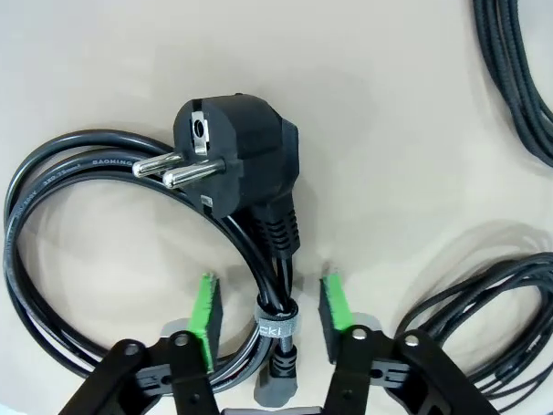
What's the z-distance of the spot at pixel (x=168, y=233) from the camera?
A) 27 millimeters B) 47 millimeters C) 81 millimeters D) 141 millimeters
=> D) 141 millimeters
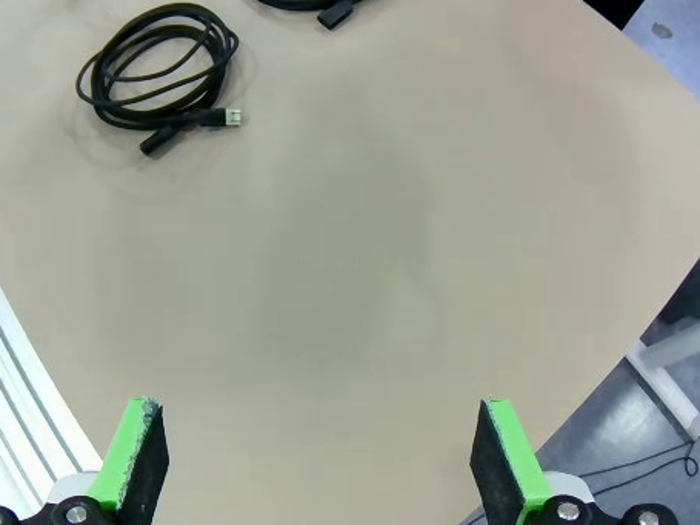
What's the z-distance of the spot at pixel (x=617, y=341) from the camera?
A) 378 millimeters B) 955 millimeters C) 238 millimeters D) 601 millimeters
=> A) 378 millimeters
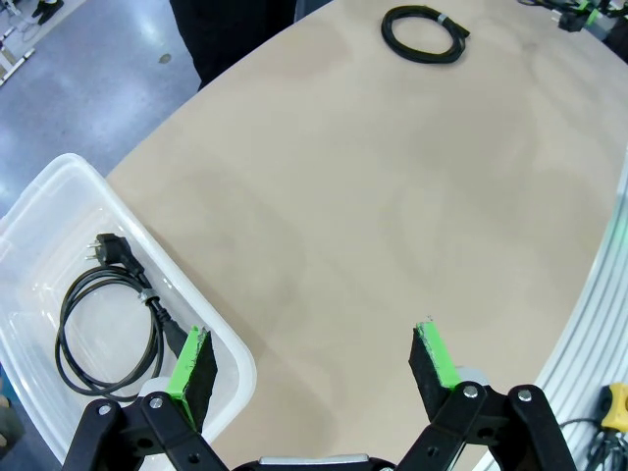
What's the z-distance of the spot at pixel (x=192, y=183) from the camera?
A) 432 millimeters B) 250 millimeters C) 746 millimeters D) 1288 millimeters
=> A) 432 millimeters
